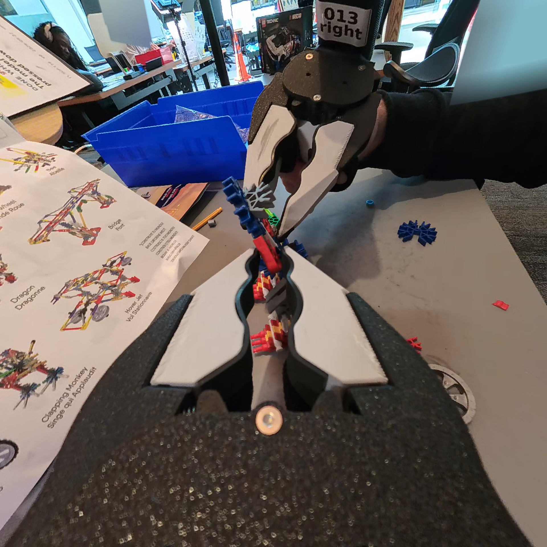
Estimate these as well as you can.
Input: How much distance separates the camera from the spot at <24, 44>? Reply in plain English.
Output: Roughly 208 millimetres.
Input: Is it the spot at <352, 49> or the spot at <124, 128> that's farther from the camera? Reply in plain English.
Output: The more distant is the spot at <124, 128>.
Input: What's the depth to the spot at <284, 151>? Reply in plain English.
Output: About 194 millimetres.
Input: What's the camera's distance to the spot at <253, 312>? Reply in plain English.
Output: Maybe 229 millimetres.
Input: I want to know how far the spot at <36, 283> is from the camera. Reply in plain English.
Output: About 117 millimetres from the camera.
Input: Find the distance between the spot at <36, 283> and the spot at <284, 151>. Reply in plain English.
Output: Around 186 millimetres.
